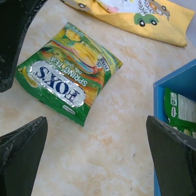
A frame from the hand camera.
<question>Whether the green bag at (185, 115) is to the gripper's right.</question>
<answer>yep</answer>
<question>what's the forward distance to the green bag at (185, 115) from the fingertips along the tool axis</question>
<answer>13.2 cm</answer>
